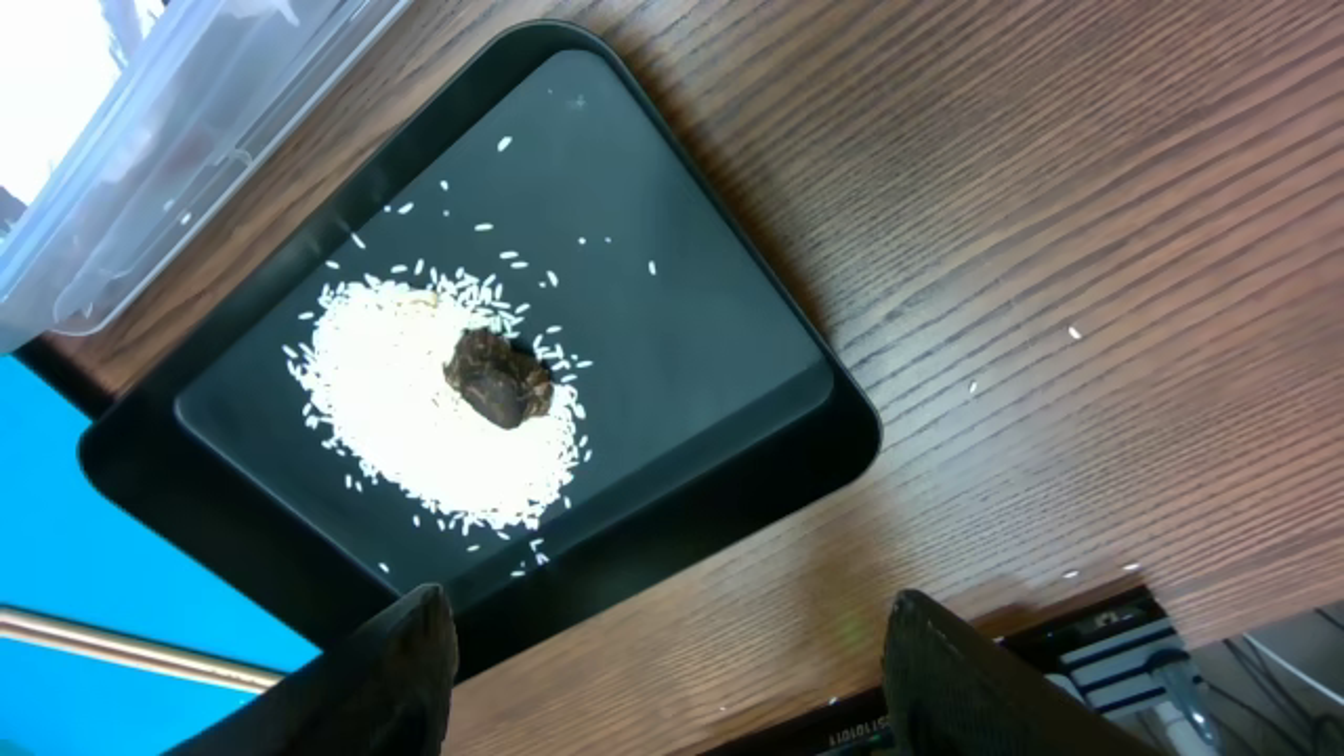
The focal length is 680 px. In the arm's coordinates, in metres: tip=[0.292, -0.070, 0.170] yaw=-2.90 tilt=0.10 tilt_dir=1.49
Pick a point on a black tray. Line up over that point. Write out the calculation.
Black tray: pixel (694, 250)
Spot straight below the gripper: (684, 229)
Gap right in the picture ≈ 0.003 m
Gap up in the picture ≈ -0.008 m
Picture right, in the arm's axes = (cos(yaw), sin(yaw)) = (cos(-2.90), sin(-2.90)) = (-0.971, -0.239)
Picture up, in the arm's axes = (-sin(yaw), cos(yaw)) = (0.239, -0.971)
Move = gap right · picture right + gap up · picture up = 0.003 · (-0.971, -0.239) + (-0.008) · (0.239, -0.971) = (-0.005, 0.007) m
Goal = tip + move = (0.292, -0.070) + (-0.005, 0.007) = (0.287, -0.063) m
Length of the move = √((-0.005)² + 0.007²) = 0.009 m
Lined up before the move (within 0.02 m)? 0.009 < 0.02, so yes
